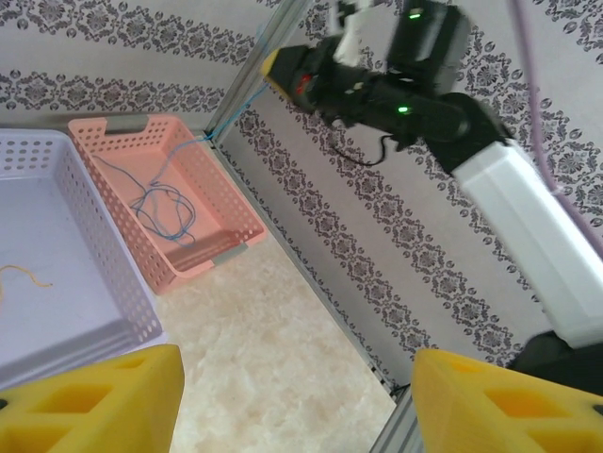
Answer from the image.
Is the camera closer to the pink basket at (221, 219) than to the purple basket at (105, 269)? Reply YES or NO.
NO.
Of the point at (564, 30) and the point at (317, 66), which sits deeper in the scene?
The point at (564, 30).
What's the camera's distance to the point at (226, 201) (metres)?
Approx. 0.686 m.
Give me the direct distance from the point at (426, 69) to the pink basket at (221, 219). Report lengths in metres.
Approx. 0.461 m.
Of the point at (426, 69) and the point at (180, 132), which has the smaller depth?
The point at (426, 69).
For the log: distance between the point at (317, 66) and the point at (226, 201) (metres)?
Approx. 0.357 m.
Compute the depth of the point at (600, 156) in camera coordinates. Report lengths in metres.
Approx. 0.516 m.
